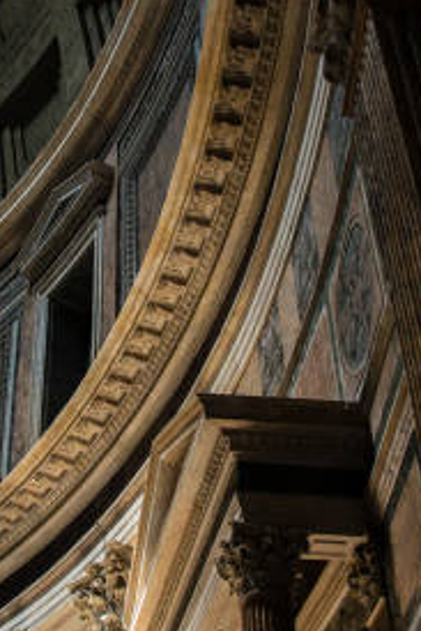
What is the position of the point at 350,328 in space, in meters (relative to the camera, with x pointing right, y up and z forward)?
(0.86, -0.08, 6.83)

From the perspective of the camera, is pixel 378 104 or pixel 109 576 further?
pixel 109 576

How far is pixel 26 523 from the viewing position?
38.2 feet

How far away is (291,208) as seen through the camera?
27.2 ft

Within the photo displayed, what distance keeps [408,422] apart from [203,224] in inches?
160

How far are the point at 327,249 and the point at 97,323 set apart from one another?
5.46 metres

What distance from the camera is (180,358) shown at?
1005 centimetres

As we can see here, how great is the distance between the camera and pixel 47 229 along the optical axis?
1413 centimetres

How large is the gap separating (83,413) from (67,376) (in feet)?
8.39

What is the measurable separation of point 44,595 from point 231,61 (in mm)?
5833

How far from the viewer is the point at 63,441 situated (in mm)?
10945

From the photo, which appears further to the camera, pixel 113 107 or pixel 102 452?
pixel 113 107

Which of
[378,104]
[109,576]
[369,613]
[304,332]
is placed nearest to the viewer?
[378,104]

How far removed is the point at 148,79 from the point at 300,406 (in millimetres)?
7450

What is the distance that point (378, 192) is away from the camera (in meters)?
5.04

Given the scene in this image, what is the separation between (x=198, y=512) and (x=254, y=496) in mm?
735

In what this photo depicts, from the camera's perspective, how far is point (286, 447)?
20.2ft

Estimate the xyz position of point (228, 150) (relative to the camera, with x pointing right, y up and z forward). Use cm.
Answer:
(14, 132, 881)

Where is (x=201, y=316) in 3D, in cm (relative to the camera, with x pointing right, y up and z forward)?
(-9, -1, 982)

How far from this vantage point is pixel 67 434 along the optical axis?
10886 mm

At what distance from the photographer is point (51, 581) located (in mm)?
11086

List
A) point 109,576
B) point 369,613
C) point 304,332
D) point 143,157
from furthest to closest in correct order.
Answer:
point 143,157
point 109,576
point 304,332
point 369,613

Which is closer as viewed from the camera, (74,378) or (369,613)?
(369,613)
